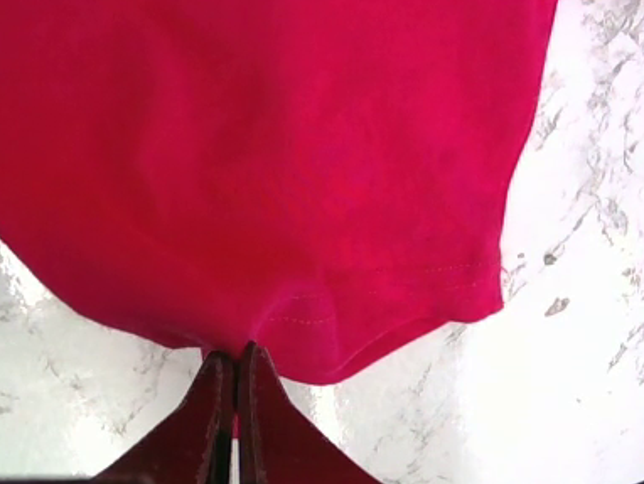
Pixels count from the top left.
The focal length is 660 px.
Taking depth into account, what's the distance between the point at 479,154 and the point at 137,419? In inches, please.
5.5 inches
Verify: the point at 585,204 has smaller depth from the camera than the point at 479,154. (Y/N)
N
Is the distance from the camera to the point at 531,122 smaller than the distance from the camera to the point at 27,155? (Y/N)
N
Which is further off, the point at 137,419 or the point at 616,476?
the point at 616,476
